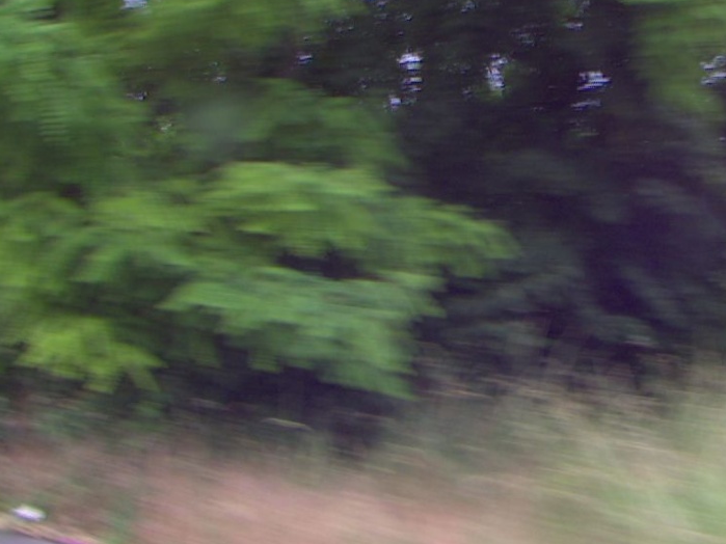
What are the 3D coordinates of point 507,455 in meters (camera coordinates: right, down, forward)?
(0.99, 1.20, 6.87)

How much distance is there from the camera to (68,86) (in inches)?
263

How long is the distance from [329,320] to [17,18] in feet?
6.72

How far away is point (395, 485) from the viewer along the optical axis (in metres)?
6.60

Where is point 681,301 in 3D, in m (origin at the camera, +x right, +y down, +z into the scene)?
(3.02, 0.26, 9.39)

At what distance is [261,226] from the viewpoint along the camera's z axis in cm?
603

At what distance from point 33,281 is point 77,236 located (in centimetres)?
58

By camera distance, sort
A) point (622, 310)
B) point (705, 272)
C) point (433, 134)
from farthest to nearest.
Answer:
1. point (622, 310)
2. point (705, 272)
3. point (433, 134)

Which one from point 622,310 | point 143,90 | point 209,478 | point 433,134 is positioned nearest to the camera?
point 209,478

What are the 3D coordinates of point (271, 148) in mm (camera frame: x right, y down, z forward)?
(-596, -794, 7291)

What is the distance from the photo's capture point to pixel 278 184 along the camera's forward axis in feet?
19.7

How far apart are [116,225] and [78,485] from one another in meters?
1.63

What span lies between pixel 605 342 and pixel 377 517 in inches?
158

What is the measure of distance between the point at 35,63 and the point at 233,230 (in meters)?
1.73

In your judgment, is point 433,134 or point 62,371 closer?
point 62,371

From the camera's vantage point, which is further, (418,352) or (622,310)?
(622,310)

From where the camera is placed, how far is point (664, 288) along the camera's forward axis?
32.8 ft

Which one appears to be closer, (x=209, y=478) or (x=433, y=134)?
(x=209, y=478)

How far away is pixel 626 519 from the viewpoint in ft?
17.1

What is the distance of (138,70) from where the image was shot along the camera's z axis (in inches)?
270

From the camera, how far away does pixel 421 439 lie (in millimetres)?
6769

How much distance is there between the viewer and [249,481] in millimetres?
6215

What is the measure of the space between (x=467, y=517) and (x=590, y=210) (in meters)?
3.68
